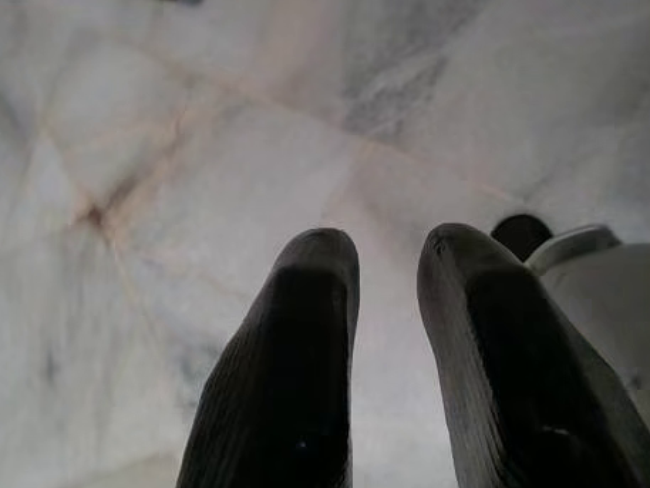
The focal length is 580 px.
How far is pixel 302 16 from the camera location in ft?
2.19

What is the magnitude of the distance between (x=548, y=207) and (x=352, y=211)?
0.706 ft

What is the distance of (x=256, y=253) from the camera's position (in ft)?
2.31

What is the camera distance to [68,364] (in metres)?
0.80

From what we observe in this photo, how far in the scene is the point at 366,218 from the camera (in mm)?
662

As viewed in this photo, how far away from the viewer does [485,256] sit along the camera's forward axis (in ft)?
0.26

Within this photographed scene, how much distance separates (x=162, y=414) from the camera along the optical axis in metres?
0.76

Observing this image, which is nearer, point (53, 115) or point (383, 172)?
point (383, 172)

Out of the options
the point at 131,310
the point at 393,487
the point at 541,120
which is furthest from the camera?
the point at 131,310

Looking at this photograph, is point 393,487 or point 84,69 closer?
point 393,487

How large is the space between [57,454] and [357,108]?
0.62 meters

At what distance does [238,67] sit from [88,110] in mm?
226

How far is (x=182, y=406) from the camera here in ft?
2.45

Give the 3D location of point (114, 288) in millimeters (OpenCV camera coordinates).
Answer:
(-274, 57, 769)

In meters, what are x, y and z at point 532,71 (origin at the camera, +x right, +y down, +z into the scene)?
(0.222, -0.184, 0.600)

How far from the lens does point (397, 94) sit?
64.2 centimetres

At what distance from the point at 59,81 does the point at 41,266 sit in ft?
0.83

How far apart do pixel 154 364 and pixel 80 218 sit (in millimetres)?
219

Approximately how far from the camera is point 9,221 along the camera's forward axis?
0.82 meters

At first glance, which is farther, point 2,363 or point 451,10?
point 2,363

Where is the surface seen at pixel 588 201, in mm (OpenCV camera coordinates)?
(276, -44, 594)

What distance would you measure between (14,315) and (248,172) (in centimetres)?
40.7

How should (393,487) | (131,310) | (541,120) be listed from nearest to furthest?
(541,120), (393,487), (131,310)
